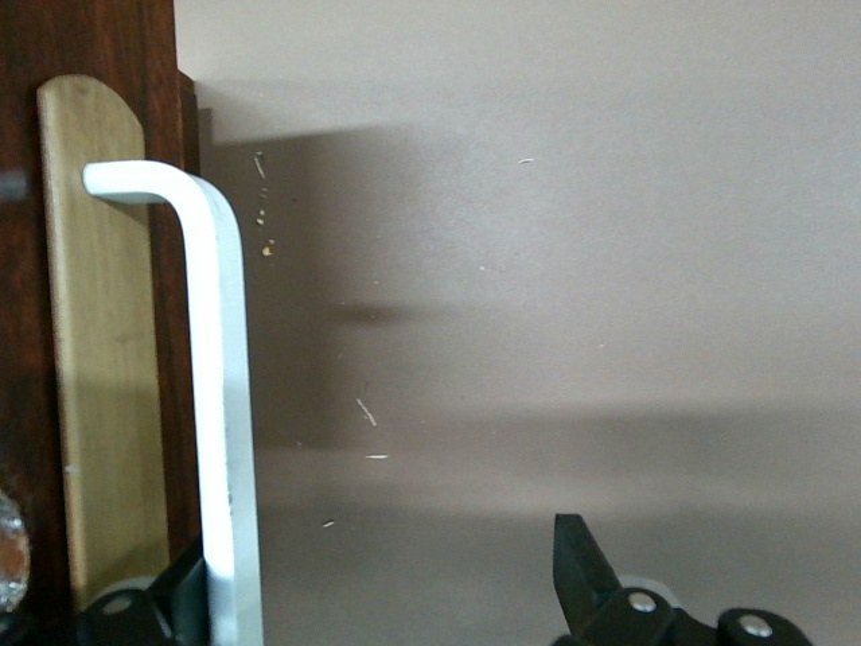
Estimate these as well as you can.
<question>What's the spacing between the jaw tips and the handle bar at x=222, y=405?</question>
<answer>approx. 7.6 cm</answer>
